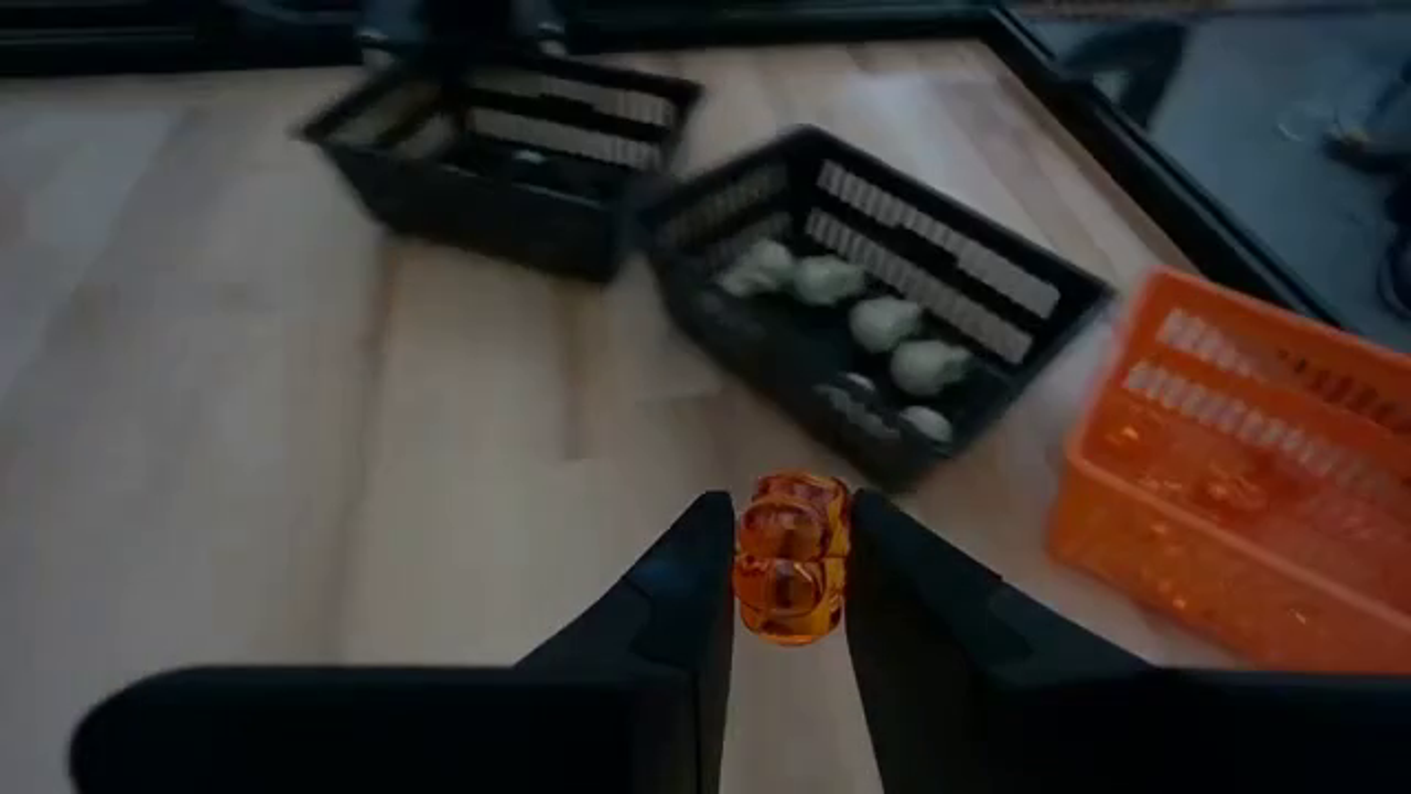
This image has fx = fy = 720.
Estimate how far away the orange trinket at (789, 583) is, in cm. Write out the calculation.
Physical size ≈ 2.2 cm
Edge pixels: (784, 645), (798, 473)
Apparent size = √((798 − 784)² + (645 − 473)²) = 173 px
Depth = focal length × physical size ÷ apparent size = 720 × 2.2 ÷ 173 = 9.2 cm
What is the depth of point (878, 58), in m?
0.504
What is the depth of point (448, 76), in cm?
37.5
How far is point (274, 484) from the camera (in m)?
0.255
